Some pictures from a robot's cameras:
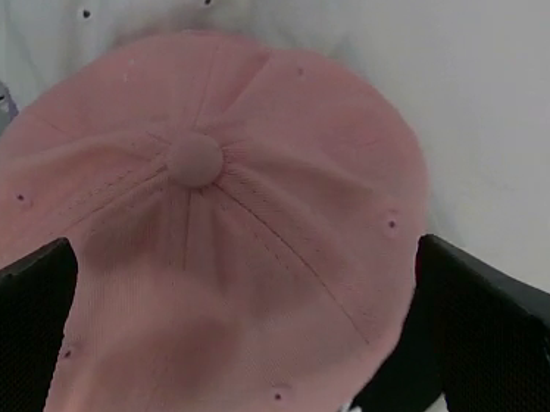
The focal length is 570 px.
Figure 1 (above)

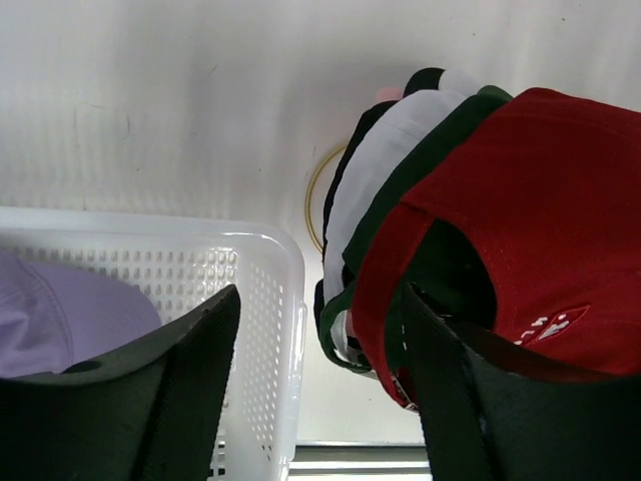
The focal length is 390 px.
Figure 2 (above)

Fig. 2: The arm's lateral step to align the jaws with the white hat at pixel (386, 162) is 1.4 inches right.
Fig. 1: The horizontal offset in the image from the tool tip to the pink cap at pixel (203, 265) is 0.4 inches left.
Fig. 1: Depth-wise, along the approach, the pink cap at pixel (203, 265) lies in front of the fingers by 0.4 inches.
